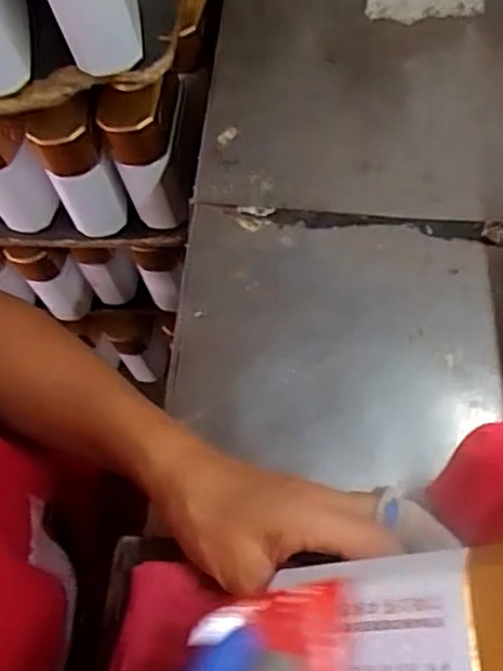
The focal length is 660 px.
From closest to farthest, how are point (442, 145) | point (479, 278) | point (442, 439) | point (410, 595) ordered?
point (410, 595) < point (442, 439) < point (479, 278) < point (442, 145)

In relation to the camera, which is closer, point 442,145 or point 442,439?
point 442,439

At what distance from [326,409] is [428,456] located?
0.068 metres

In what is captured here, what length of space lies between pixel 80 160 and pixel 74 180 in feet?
0.072

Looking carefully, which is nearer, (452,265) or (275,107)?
(452,265)

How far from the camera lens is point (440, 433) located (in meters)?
0.396

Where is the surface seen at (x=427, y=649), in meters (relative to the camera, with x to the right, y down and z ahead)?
(0.063, 0.113, 0.230)

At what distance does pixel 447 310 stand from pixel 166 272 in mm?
422

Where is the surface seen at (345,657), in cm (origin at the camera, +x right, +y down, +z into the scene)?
(3.6, 12.2, 24.5)

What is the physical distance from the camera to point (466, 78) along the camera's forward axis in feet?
1.798

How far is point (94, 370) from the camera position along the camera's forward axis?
380mm

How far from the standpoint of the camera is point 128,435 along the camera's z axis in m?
0.339

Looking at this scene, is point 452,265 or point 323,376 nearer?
point 323,376

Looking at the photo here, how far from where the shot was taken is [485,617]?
22.4cm

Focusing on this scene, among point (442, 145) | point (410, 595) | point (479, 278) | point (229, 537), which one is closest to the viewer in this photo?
point (410, 595)

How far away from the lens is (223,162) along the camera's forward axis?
51.8 cm

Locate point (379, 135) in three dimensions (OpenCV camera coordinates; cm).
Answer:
(10.2, -15.9, 52.9)

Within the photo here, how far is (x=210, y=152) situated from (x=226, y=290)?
130mm

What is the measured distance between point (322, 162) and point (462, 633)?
1.243 feet

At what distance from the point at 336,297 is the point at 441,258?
85 millimetres

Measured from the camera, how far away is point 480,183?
49.5 centimetres

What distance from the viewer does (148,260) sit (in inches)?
30.41

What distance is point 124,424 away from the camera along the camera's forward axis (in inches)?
13.64
